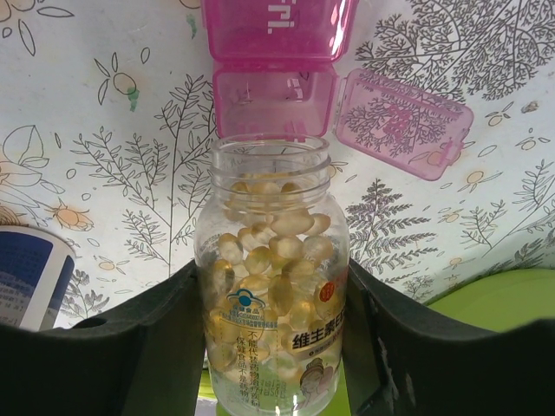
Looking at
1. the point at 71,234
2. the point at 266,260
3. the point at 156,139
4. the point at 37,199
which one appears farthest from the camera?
the point at 71,234

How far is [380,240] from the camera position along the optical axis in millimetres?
214

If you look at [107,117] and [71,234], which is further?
[71,234]

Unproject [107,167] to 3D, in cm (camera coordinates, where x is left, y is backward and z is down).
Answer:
(7.7, -15.3, -2.0)

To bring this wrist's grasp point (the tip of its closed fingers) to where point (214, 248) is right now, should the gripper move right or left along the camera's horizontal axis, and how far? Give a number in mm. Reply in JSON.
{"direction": "left", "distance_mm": 17}

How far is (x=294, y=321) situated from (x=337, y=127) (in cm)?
8.5

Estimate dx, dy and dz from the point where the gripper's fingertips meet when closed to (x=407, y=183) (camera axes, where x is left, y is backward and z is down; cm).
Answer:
(-6.8, -2.6, -3.4)

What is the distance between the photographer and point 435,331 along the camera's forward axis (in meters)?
0.063

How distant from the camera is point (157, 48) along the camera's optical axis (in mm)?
115

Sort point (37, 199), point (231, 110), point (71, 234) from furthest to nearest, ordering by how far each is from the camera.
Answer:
point (71, 234)
point (37, 199)
point (231, 110)

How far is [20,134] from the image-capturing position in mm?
137

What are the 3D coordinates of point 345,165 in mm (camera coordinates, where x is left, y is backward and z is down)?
(-32, -163, -22)

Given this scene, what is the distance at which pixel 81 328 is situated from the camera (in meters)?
0.063

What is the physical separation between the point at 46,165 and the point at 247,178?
0.362ft

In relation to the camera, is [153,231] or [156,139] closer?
[156,139]

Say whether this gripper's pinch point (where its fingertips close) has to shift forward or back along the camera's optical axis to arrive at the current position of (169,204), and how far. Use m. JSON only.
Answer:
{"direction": "forward", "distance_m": 0.026}

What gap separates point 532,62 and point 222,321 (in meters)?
0.147

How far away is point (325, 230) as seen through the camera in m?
0.100

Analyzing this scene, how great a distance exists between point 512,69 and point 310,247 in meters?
0.110

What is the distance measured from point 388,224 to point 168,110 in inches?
5.37

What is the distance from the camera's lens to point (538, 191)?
0.616ft

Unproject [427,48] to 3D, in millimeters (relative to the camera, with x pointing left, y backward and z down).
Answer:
(-54, -121, -59)

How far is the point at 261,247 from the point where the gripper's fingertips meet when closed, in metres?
0.055

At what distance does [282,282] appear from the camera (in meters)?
0.096

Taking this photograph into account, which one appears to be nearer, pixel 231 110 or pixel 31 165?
pixel 231 110

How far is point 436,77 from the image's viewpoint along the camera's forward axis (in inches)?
5.12

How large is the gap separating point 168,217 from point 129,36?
0.095 meters
